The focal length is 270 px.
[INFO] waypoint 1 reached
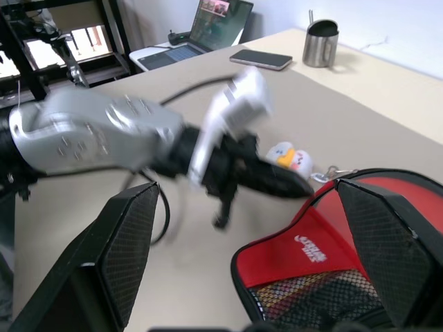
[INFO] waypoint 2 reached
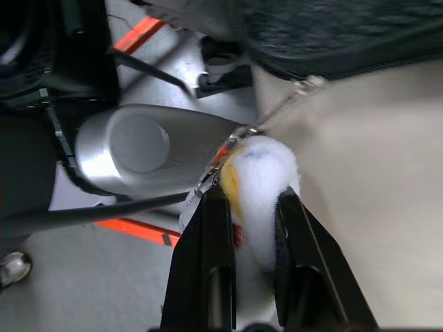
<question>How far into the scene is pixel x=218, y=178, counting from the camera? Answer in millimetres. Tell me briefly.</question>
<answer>Somewhere near 92 mm.</answer>
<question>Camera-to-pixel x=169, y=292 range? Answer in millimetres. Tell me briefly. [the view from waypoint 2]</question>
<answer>Around 61 mm.</answer>
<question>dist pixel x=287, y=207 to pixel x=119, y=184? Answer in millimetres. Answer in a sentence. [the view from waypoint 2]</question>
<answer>I'd say 203 mm.</answer>
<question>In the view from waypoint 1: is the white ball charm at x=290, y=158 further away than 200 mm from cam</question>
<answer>Yes.</answer>
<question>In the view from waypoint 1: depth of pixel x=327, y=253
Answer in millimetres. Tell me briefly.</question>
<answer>Roughly 273 mm.</answer>
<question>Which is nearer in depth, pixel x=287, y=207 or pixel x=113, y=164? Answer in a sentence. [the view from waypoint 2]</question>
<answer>Pixel x=287, y=207 is nearer.</answer>
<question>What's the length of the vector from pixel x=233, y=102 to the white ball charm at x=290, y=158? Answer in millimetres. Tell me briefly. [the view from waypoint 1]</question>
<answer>162 mm</answer>
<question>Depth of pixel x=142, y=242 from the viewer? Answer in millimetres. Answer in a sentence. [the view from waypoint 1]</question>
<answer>It's roughly 87 mm from the lens.</answer>
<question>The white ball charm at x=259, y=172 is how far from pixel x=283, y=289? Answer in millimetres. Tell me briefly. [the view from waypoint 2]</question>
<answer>approx 31 mm</answer>
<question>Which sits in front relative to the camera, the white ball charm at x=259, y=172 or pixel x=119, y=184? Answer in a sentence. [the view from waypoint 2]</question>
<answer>I'd say the white ball charm at x=259, y=172.</answer>
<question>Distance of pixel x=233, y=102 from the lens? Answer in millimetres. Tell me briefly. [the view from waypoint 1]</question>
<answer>Estimated at 211 mm.</answer>
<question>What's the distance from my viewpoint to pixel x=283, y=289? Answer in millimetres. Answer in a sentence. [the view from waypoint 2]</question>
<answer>It's about 68 mm away.</answer>
